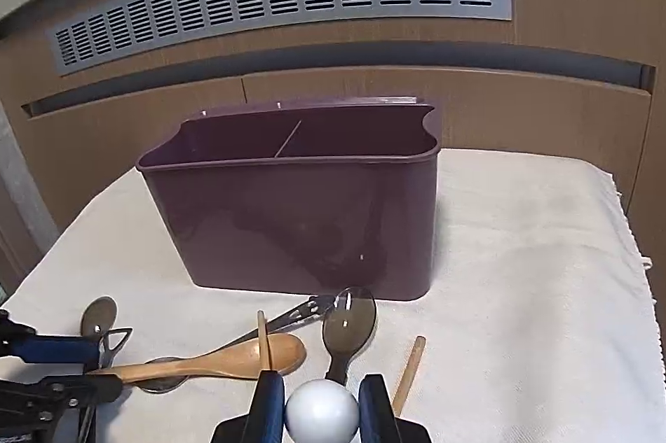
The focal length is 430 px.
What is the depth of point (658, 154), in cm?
33.6
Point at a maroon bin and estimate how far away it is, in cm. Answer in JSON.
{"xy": [301, 198], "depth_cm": 23.8}
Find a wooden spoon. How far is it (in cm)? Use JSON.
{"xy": [239, 362], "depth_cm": 24.9}
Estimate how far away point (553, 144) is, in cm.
38.1
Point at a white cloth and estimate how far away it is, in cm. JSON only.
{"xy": [539, 387], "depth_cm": 20.5}
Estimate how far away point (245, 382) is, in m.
0.25
